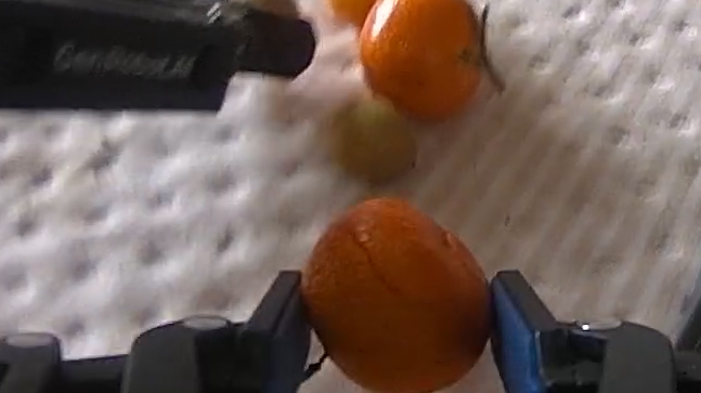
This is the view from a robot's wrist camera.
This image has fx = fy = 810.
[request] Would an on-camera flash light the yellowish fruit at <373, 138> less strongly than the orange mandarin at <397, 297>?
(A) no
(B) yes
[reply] (B)
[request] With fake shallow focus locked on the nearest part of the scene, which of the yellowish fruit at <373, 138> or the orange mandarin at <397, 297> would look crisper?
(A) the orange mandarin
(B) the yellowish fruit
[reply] (A)
